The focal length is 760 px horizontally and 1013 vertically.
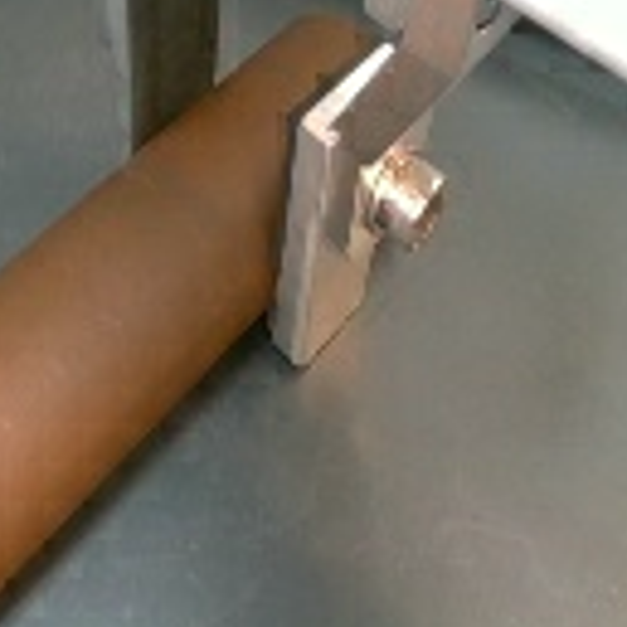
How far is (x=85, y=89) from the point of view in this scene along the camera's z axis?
0.572ft

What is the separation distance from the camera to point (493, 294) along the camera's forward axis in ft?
0.511

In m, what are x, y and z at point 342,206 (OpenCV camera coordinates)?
(0.004, -0.013, 0.127)

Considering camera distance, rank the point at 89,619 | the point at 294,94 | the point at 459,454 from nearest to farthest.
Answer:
the point at 89,619 < the point at 459,454 < the point at 294,94

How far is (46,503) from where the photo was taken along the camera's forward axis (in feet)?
0.384

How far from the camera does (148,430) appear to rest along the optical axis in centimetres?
13.1

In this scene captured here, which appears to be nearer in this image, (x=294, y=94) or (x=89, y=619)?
(x=89, y=619)

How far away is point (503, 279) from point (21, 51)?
4.62 inches

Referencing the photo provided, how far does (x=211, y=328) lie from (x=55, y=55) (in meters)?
0.078

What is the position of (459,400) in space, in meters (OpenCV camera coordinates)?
(0.026, 0.012, 0.142)

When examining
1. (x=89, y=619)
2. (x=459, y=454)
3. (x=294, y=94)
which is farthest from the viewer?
(x=294, y=94)

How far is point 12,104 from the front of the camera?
6.67 inches

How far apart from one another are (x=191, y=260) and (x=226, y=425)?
2.3 cm

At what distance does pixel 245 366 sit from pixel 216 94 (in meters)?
0.044

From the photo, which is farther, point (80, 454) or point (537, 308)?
point (537, 308)

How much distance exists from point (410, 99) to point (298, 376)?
4.2 centimetres

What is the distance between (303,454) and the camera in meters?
0.132

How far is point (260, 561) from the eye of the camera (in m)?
0.121

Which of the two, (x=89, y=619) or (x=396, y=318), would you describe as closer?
(x=89, y=619)

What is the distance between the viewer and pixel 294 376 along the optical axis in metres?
0.141

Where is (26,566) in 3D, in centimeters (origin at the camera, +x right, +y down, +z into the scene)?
(-4.6, 3.0, 11.5)

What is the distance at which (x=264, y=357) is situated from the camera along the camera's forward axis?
5.58 inches
